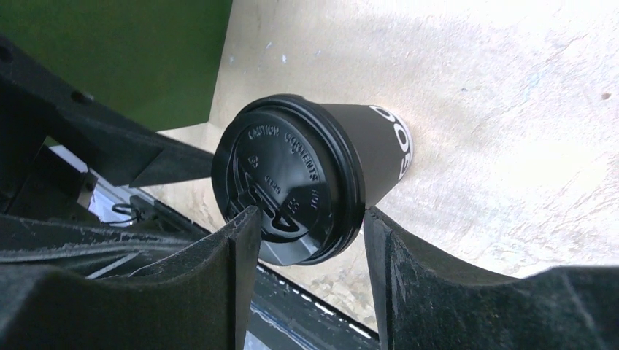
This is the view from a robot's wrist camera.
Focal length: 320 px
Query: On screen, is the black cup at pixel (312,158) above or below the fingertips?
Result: above
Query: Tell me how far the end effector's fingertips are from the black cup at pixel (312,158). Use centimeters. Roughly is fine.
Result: 3
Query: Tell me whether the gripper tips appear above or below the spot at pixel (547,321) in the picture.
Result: above
